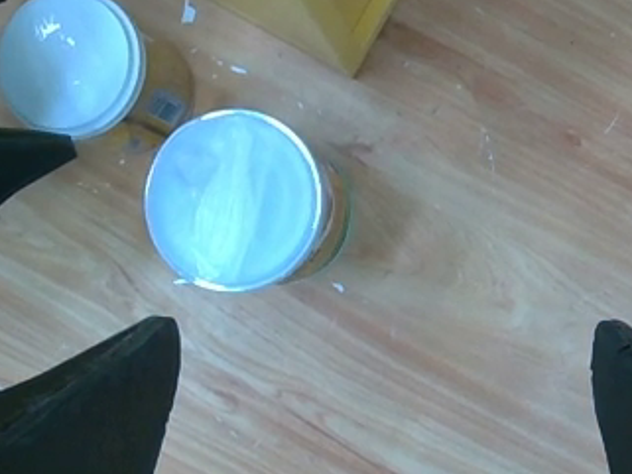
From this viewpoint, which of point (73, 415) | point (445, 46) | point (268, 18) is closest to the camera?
point (73, 415)

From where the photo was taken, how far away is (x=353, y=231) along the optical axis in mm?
397

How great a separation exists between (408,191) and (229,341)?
0.12 meters

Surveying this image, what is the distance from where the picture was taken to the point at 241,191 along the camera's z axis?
319mm

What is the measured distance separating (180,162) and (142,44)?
0.205ft

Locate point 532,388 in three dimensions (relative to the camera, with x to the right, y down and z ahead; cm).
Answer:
(10.9, 7.6, 37.5)

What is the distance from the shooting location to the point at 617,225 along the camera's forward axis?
36.9cm

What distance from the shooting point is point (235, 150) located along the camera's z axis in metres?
0.32

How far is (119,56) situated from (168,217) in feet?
0.25

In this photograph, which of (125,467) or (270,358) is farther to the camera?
(270,358)

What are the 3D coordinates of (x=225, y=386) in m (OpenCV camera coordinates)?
(-0.046, 0.078, 0.407)

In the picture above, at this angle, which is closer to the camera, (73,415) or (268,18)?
(73,415)

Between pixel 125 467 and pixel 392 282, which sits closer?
pixel 125 467

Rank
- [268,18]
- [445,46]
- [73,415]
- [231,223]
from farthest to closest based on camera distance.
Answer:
[445,46] > [268,18] > [231,223] > [73,415]

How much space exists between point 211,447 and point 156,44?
209 mm

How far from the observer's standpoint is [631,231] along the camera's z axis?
36.8 cm

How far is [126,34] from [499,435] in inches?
10.17

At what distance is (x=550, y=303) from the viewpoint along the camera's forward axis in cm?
37.5

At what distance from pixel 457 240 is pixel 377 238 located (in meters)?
0.04

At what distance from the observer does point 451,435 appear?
1.256 feet

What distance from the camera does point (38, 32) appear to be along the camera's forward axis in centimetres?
35.3

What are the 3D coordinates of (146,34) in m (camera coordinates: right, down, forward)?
(-0.089, -0.108, 0.422)

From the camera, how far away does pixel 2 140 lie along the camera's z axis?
0.973 ft
